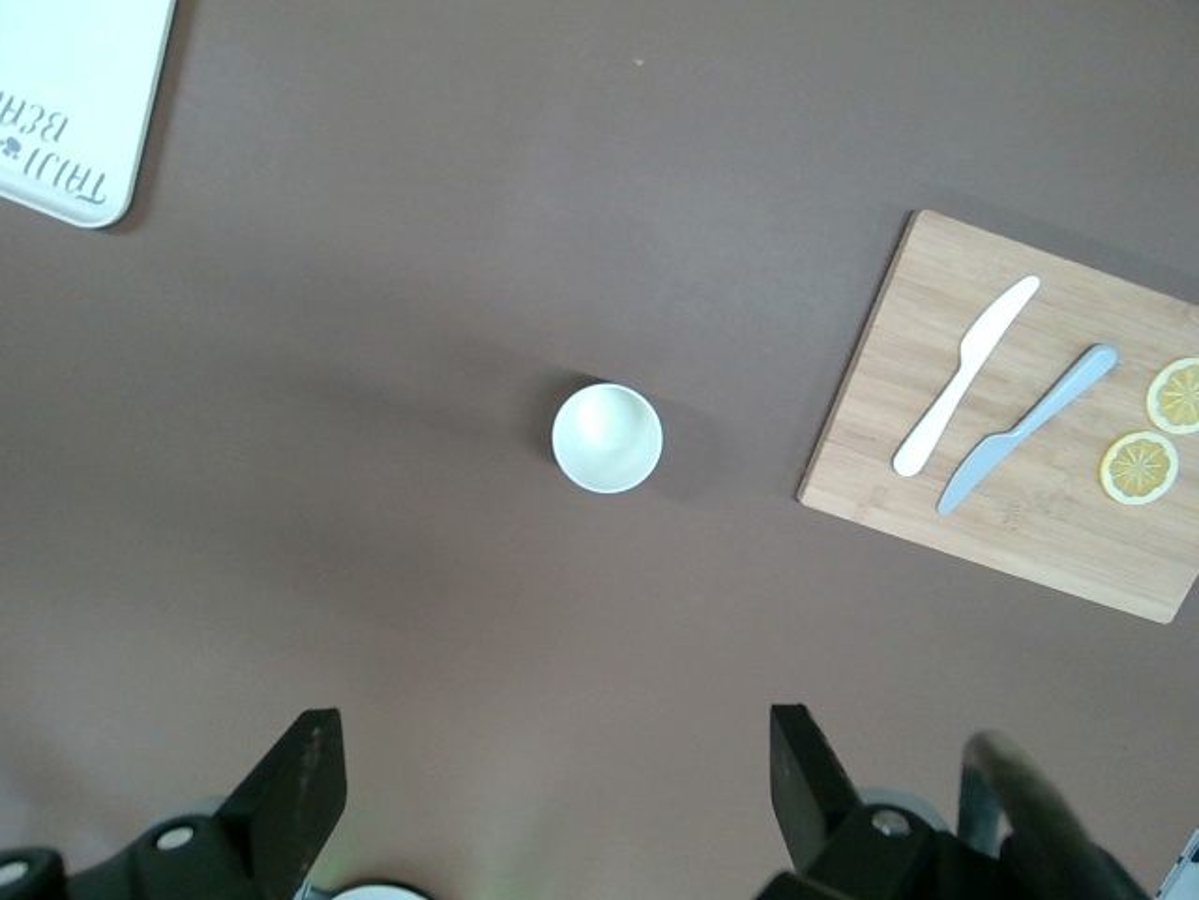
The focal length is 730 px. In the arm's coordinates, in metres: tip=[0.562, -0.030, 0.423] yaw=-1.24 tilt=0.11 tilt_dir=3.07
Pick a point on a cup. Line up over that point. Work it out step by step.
Cup: at (606, 430)
Where the gripper would land: (607, 416)
Gap right in the picture ≈ -0.001 m
Gap up in the picture ≈ -0.011 m
Picture right, in the arm's axes = (cos(yaw), sin(yaw)) = (cos(-1.24), sin(-1.24)) = (0.325, -0.946)
Picture up, in the arm's axes = (-sin(yaw), cos(yaw)) = (0.946, 0.325)
Move = gap right · picture right + gap up · picture up = -0.001 · (0.325, -0.946) + (-0.011) · (0.946, 0.325) = (-0.011, -0.003) m
Goal = tip + move = (0.562, -0.030) + (-0.011, -0.003) = (0.551, -0.033) m
Distance to move = √((-0.011)² + (-0.003)²) = 0.011 m
Lined up before moving (within 0.02 m)? 0.011 < 0.02, so yes
